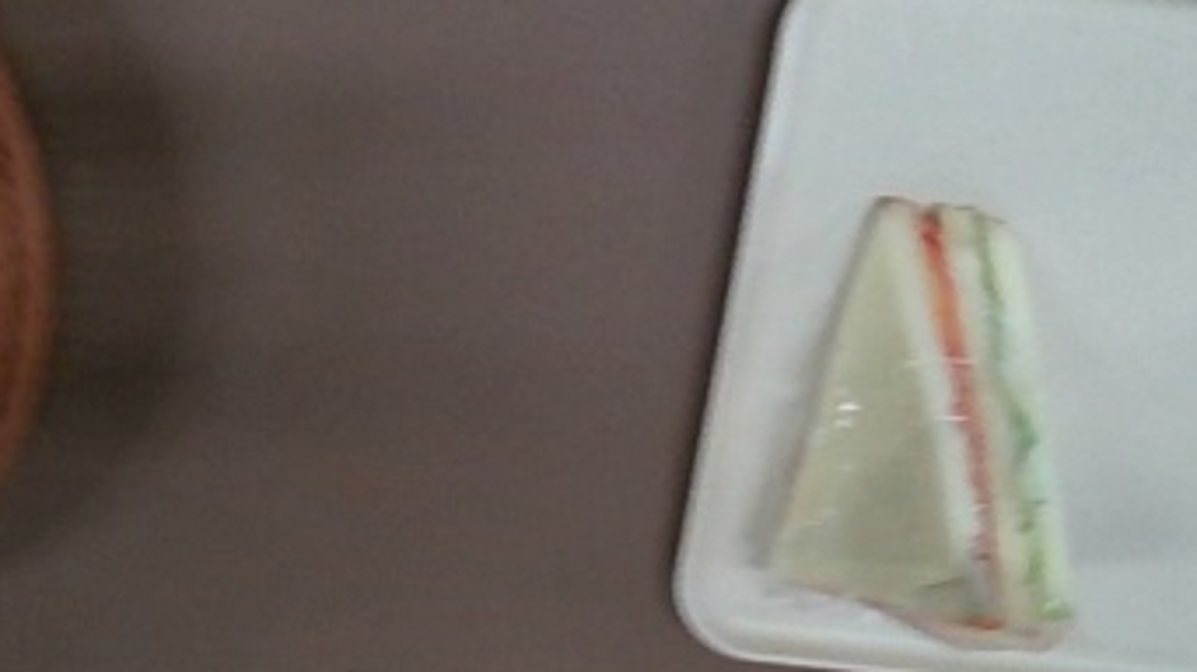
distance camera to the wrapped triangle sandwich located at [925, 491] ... 421 millimetres
